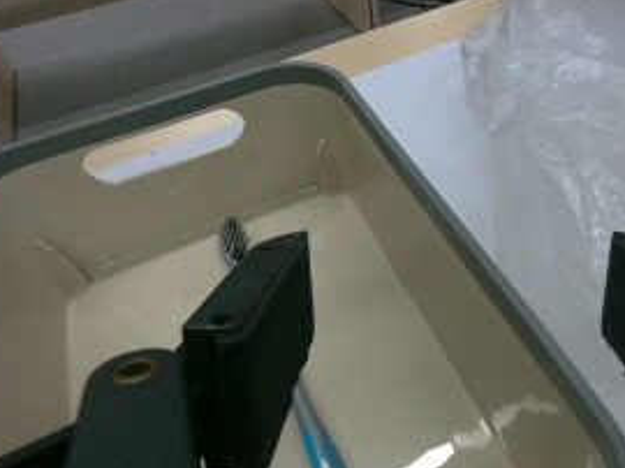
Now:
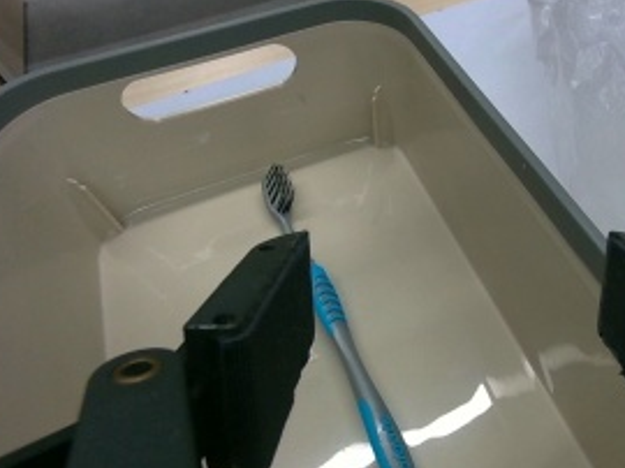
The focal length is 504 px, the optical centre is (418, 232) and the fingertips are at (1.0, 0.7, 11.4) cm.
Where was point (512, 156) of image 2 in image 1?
[423, 198]
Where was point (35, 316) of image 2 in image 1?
[0, 371]
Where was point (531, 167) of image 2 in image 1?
[437, 208]
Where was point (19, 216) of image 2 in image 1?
out of view
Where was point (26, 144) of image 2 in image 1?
out of view
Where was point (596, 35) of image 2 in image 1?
[513, 83]
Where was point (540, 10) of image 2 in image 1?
[469, 61]
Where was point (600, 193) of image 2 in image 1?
[516, 226]
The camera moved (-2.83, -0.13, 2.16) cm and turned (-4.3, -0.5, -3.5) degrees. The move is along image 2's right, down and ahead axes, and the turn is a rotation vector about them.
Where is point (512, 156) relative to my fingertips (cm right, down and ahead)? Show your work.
Same point in image 1: (423, 198)
Lens distortion: small
Corrected for the turn = (423, 198) rotated by (4.3, 0.5, 3.5) degrees = (431, 160)
Disparity in x = 431 − 512 = -81 px
Pixels from centre = 431 − 418 = 13 px
Depth = (focal length × move right − pixels from centre × move ahead) ÷ disparity = (504 × (-2.83) − 13 × 2.16) ÷ (-81) = (-1426.32 − 28.08) ÷ (-81) = -1454.4 ÷ (-81) = 18.0 cm
Right of the camera = (x − centre x) × depth ÷ focal length = (512 − 418) × 18.0 ÷ 504 = 3.4 cm
Down from the camera = (y − centre y) × depth ÷ focal length = (156 − 232) × 18.0 ÷ 504 = -2.7 cm
Offset = (right, down, depth) − fingertips = (3.4, -2.7, 18.0) − (1.0, 0.7, 11.4) = (2.4, -3.4, 6.6) cm
Between the fingers? no
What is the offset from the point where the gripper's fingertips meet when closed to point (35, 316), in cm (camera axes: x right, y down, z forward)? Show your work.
Same point in image 1: (0, 371)
Lens distortion: small
Corrected for the turn = (0, 371) rotated by (4.3, 0.5, 3.5) degrees = (7, 305)
Disparity in x = 7 − 35 = -28 px
Pixels from centre = 7 − 418 = -411 px
Depth = (focal length × move right − pixels from centre × move ahead) ÷ disparity = (504 × (-2.83) − (-411) × 2.16) ÷ (-28) = (-1426.32 − (-887.76)) ÷ (-28) = -538.56 ÷ (-28) = 19.2 cm
Right of the camera ≈ -14.7 cm
Down from the camera ≈ 3.3 cm
Offset = (right, down, depth) − fingertips = (-14.7, 3.3, 19.2) − (1.0, 0.7, 11.4) = (-15.7, 2.6, 7.8) cm
Between the fingers? no
